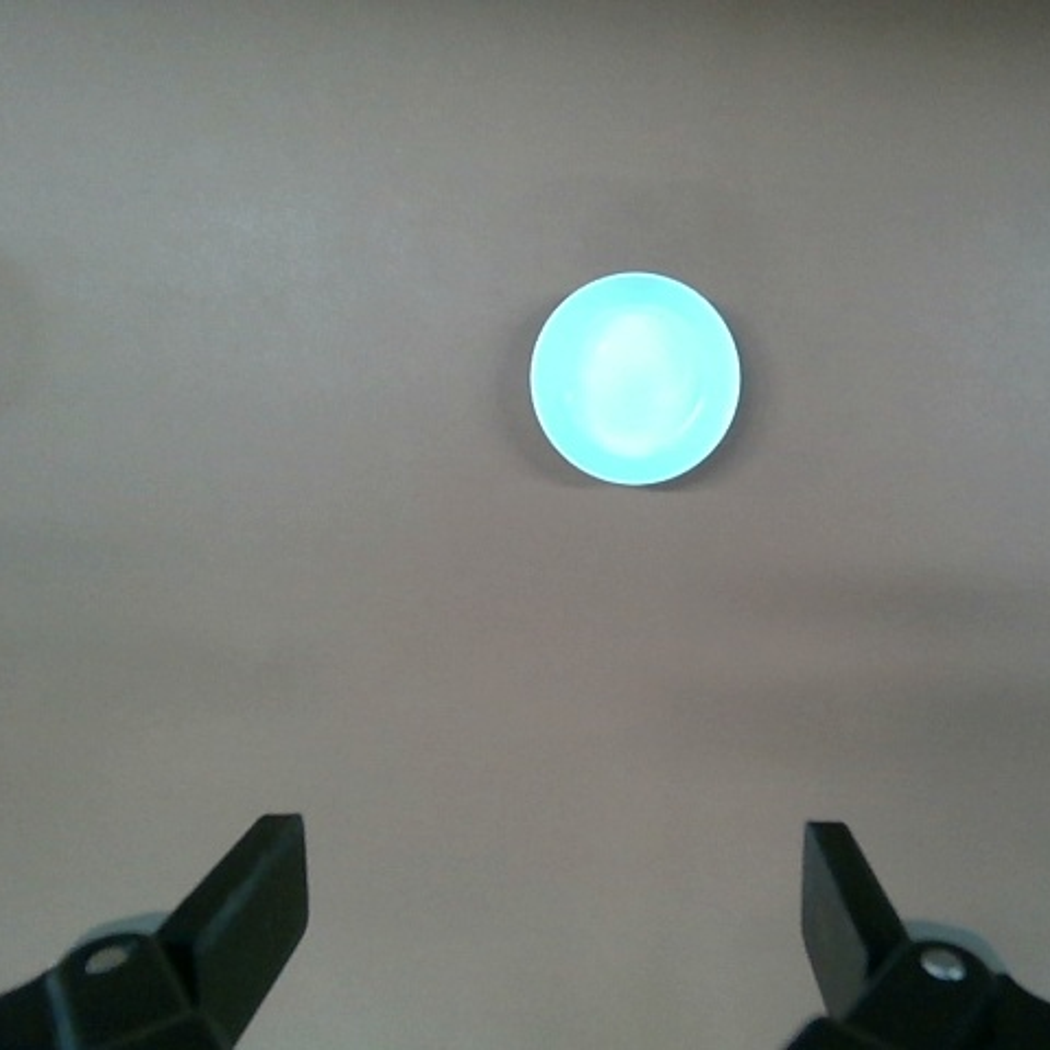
- Quick check: width of the blue bowl? (Unit: millimetres) Reply in plain English.
- The span of the blue bowl from edge to edge is 124 mm.
